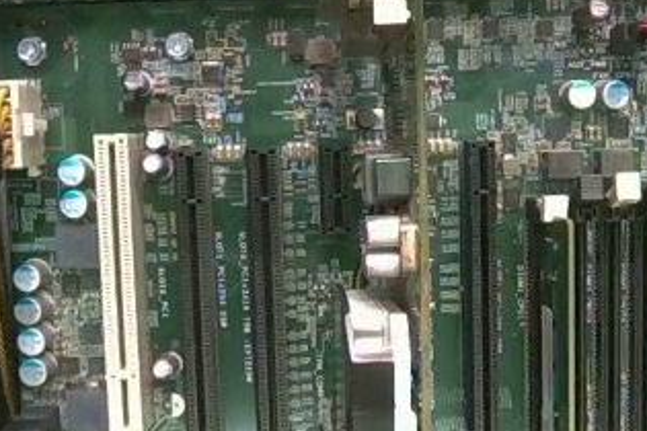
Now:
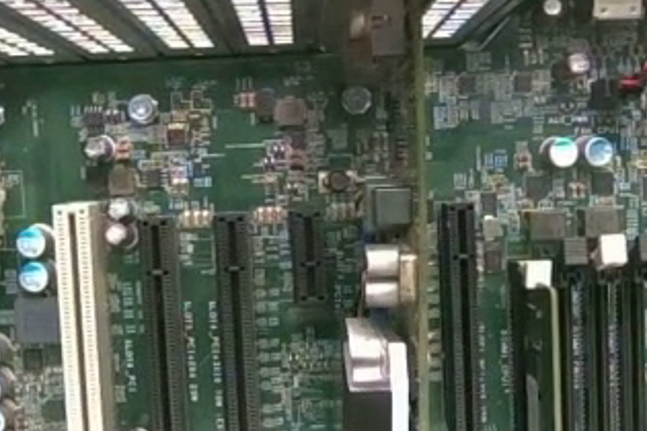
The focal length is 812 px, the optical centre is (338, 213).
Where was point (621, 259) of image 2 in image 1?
[635, 196]
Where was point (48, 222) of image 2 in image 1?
[88, 153]
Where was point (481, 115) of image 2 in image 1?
[503, 59]
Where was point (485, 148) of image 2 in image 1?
[507, 90]
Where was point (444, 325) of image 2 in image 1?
[463, 259]
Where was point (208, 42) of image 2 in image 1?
out of view
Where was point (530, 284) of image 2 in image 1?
[548, 218]
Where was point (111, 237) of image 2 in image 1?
[148, 166]
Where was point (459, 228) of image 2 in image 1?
[480, 165]
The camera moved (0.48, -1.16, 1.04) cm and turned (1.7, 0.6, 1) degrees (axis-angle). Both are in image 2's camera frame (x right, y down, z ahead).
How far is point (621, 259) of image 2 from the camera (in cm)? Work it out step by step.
Match in image 1: (635, 196)
Lens distortion: small
With the camera's turn undone = (635, 196) rotated by (-1.7, -0.6, -1) degrees = (625, 215)
Parallax in y = 215 − 259 = -44 px
Pixels from centre = 215 − 213 = 2 px
Depth = (focal length × move down − pixels from centre × move ahead) / parallax = (812 × (-1.16) − 2 × 1.04) / (-44) = (-941.92 − 2.08) / (-44) = -944 / (-44) = 21.5 cm
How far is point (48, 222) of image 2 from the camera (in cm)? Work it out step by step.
Match in image 1: (88, 153)
Lens distortion: small
With the camera's turn undone = (88, 153) rotated by (-1.7, -0.6, -1) degrees = (78, 181)
Parallax in y = 181 − 222 = -41 px
Pixels from centre = 181 − 213 = -32 px
Depth = (focal length × move down − pixels from centre × move ahead) / parallax = (812 × (-1.16) − (-32) × 1.04) / (-41) = (-941.92 − (-33.28)) / (-41) = -908.64 / (-41) = 22.2 cm
